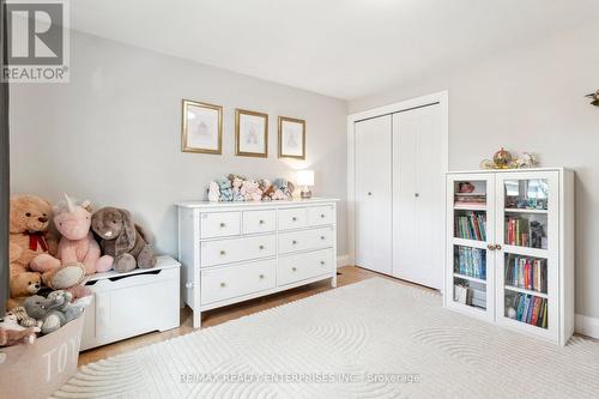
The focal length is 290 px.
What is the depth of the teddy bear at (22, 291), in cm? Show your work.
Endpoints: (21, 272), (21, 305)
True size ~ 20.2 cm
Size in pixels = 305 - 272 = 33 px
Distance from the camera = focal length * true size / size in pixels = 290 * 20.2 / 33 = 177.5 cm
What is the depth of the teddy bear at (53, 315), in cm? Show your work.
Endpoints: (19, 319), (87, 304)
True size ~ 38.7 cm
Size in pixels = sqrt((87 - 19)**2 + (319 - 304)**2) = 70 px
Distance from the camera = focal length * true size / size in pixels = 290 * 38.7 / 70 = 160.3 cm
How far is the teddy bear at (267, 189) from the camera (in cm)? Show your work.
Endpoints: (266, 179), (267, 200)
True size ~ 23.9 cm
Size in pixels = sqrt((267 - 266)**2 + (200 - 179)**2) = 21 px
Distance from the camera = focal length * true size / size in pixels = 290 * 23.9 / 21 = 330.0 cm
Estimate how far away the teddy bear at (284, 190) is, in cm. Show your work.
Endpoints: (273, 188), (294, 188)
True size ~ 24.2 cm
Size in pixels = 294 - 273 = 21 px
Distance from the camera = focal length * true size / size in pixels = 290 * 24.2 / 21 = 334.2 cm
